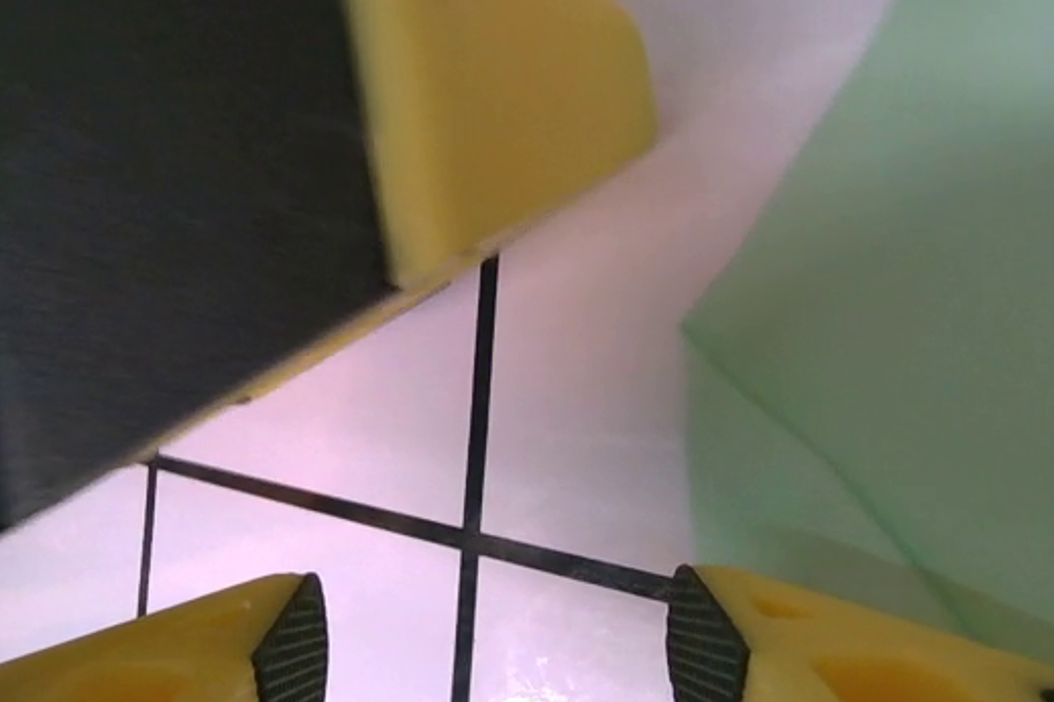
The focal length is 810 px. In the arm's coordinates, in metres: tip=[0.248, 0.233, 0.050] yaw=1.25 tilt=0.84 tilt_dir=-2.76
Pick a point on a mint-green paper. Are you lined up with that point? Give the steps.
Mint-green paper: pixel (912, 338)
Spot straight below the gripper: (645, 564)
Gap right in the image ~ 0.040 m
Gap up in the image ~ 0.032 m
Image right, in the arm's axes = (cos(yaw), sin(yaw)) = (cos(1.25), sin(1.25)) = (0.315, 0.949)
Image up, in the arm's axes = (-sin(yaw), cos(yaw)) = (-0.949, 0.315)
Move = gap right * image right + gap up * image up = 0.040 * (0.315, 0.949) + 0.032 * (-0.949, 0.315) = (-0.018, 0.048) m
Target = tip + move = (0.248, 0.233) + (-0.018, 0.048) = (0.230, 0.281) m
Distance to move = sqrt((-0.018)**2 + 0.048**2) = 0.051 m
Lined up (within 0.02 m)? 0.051 >= 0.02, so no
